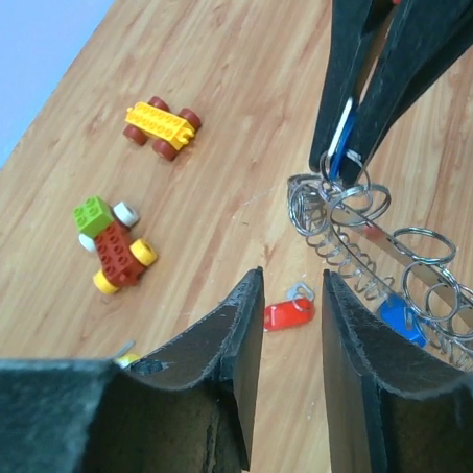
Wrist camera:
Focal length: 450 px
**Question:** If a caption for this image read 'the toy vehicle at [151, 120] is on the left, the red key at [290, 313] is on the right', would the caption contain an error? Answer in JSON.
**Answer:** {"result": "no"}

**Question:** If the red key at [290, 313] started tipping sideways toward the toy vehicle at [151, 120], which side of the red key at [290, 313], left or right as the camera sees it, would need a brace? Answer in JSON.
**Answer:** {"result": "left"}

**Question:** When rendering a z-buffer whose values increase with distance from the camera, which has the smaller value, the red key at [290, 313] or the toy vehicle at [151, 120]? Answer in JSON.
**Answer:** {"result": "the red key"}

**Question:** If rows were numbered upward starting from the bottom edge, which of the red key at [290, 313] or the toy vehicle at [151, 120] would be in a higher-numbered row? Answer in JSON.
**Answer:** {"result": "the toy vehicle"}

